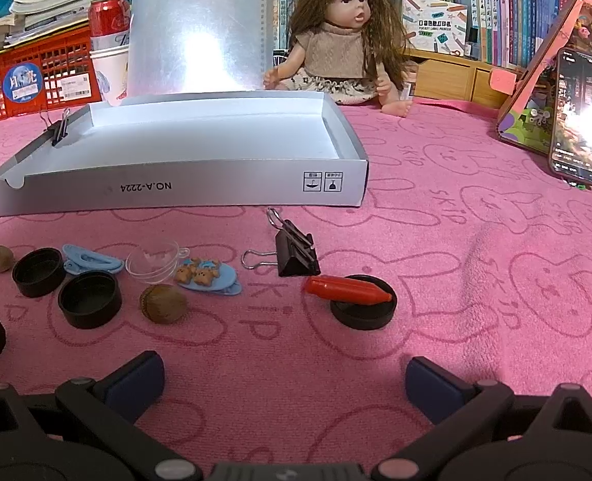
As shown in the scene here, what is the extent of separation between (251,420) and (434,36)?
2.104ft

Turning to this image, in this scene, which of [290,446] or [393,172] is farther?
[393,172]

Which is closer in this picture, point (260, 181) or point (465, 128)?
point (260, 181)

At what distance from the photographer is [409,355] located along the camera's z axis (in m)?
0.165

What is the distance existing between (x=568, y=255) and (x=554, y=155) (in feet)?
0.646

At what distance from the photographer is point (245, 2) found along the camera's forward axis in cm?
51.2

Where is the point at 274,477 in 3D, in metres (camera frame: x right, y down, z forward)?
(-0.003, 0.037, 0.051)

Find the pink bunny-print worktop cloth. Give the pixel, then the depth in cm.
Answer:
(471, 300), 19.6 cm

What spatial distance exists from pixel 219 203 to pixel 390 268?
0.404 ft

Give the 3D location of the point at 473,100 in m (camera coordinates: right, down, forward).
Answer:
(0.312, -0.250, 0.592)

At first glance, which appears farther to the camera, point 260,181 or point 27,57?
point 27,57

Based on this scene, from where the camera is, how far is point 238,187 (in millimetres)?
256

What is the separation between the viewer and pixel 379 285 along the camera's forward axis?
0.194m

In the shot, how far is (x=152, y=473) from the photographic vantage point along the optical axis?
52 millimetres

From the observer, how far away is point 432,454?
5.8cm

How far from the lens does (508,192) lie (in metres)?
0.324

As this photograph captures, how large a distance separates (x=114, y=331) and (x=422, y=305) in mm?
157

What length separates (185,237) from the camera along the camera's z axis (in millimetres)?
232
